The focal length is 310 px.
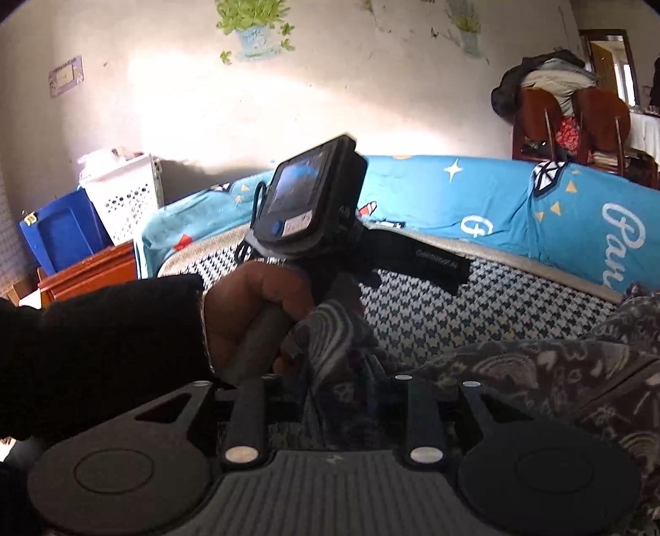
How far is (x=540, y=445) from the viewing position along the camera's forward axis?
49 millimetres

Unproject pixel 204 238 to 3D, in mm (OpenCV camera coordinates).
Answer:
(-344, -84, 817)

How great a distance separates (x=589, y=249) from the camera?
371mm

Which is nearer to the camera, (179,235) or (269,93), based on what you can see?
(179,235)

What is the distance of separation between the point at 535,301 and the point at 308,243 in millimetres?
359

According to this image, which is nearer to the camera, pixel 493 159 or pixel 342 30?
pixel 493 159

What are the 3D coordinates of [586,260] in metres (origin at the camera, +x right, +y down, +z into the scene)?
(0.406, -0.020, 0.377)

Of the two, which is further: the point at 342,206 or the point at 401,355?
the point at 401,355

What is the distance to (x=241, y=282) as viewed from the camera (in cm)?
20.5

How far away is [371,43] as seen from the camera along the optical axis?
1.21 meters

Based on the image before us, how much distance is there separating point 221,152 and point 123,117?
46.3 centimetres

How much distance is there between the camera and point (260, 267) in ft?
0.68

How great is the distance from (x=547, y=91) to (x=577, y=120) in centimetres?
22.6

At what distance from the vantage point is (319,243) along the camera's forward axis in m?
0.20

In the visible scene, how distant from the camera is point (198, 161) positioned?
1142mm

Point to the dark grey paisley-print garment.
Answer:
[554, 367]

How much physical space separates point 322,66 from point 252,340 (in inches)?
53.52

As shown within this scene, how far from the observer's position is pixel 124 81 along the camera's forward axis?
90.4 centimetres
